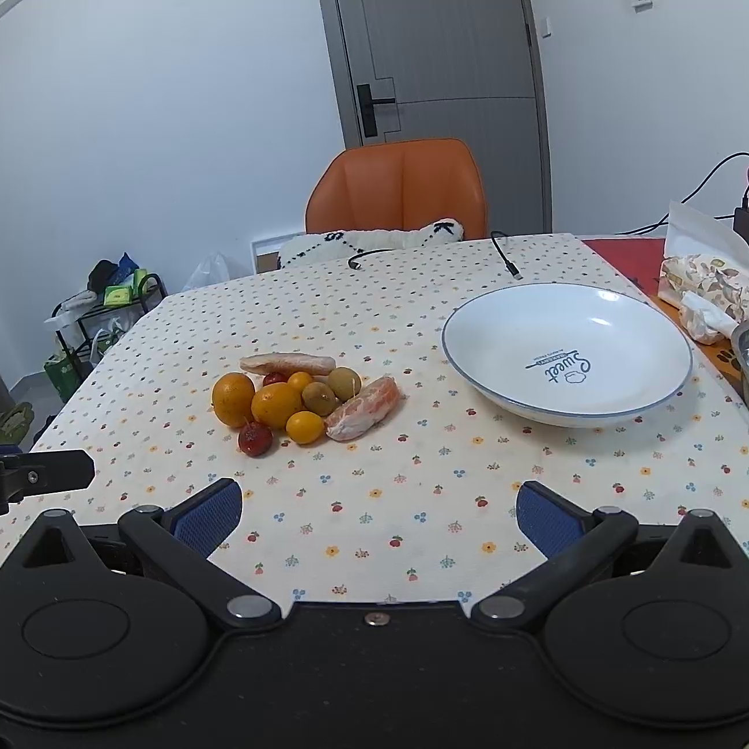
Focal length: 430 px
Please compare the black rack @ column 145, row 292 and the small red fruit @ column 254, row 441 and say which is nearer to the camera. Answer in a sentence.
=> The small red fruit is nearer.
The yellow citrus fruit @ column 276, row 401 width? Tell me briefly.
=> About 1.4 in, judging by the image.
